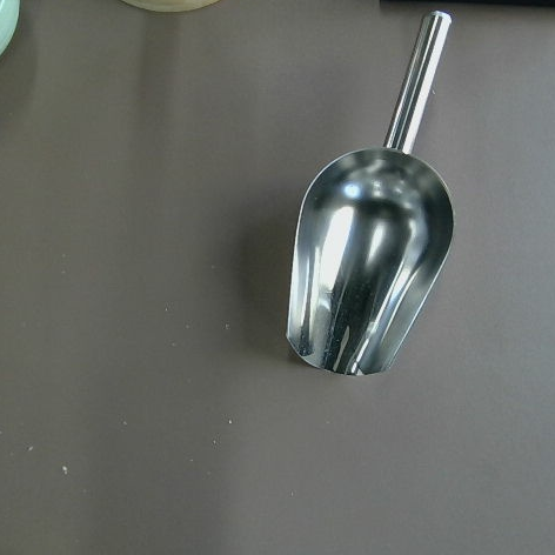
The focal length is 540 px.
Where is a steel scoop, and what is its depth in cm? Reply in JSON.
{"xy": [366, 274], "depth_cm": 35.8}
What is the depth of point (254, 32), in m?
0.404
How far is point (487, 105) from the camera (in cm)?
39.0
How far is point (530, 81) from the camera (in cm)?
39.2
